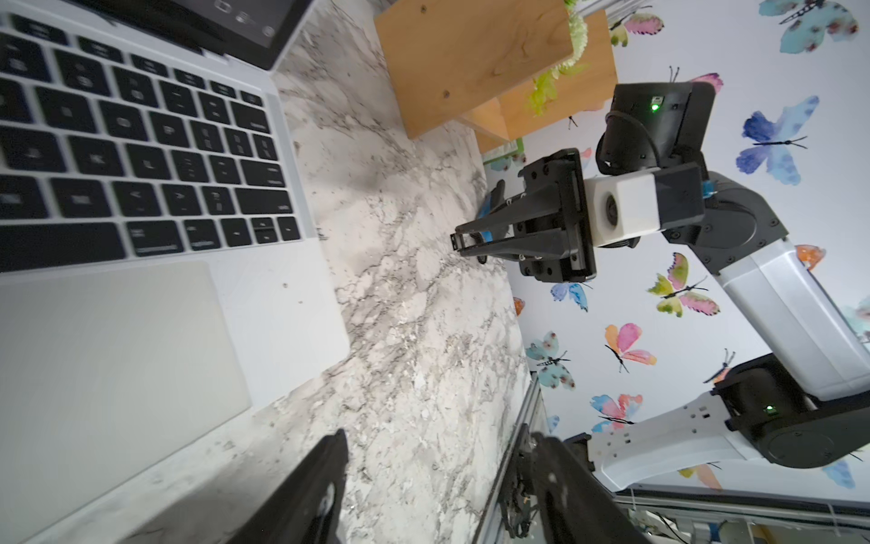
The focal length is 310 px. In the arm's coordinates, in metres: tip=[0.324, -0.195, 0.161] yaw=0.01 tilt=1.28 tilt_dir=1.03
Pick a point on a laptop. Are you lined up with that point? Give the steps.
Laptop: at (170, 316)
Spot straight below the gripper: (195, 451)
Offset right in the picture ~ -0.035 m
Offset up in the picture ~ 0.057 m
Picture right, in the arm's axes = (cos(yaw), sin(yaw)) = (cos(0.01), sin(0.01)) = (1.000, 0.010)
Picture up, in the arm's axes = (-sin(yaw), cos(yaw)) = (-0.010, 1.000)
Move = offset right * picture right + offset up * picture up = -0.035 * (1.000, 0.010) + 0.057 * (-0.010, 1.000) = (-0.036, 0.057) m
New position = tip + move = (0.324, -0.195) + (-0.036, 0.057) = (0.288, -0.138) m
Distance to move = sqrt((-0.036)**2 + 0.057**2) = 0.067 m
Lined up (within 0.02 m)? 0.067 >= 0.02, so no
